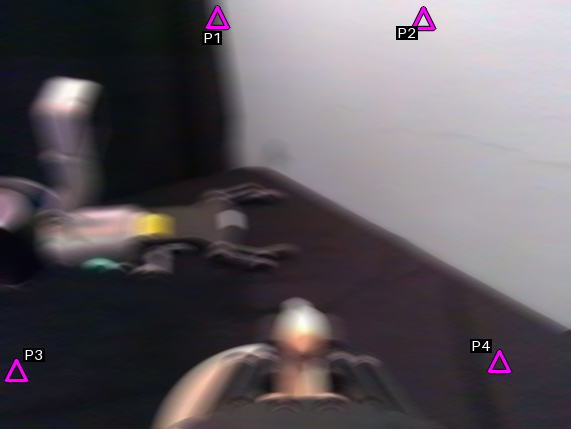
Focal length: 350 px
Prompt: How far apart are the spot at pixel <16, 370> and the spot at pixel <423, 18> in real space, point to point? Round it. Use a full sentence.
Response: Taking depth into account, the spot at pixel <16, 370> and the spot at pixel <423, 18> are 0.60 metres apart.

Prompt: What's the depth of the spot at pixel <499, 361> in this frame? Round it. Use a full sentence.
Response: From where the picture was taken, the spot at pixel <499, 361> is about 0.35 metres away.

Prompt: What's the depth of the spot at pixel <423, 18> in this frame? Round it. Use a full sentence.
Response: From the viewpoint of this photo, the spot at pixel <423, 18> is 0.42 metres away.

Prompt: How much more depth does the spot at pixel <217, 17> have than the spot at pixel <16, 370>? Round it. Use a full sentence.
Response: The depth gap between the spot at pixel <16, 370> and the farther spot at pixel <217, 17> is 0.49 metres.

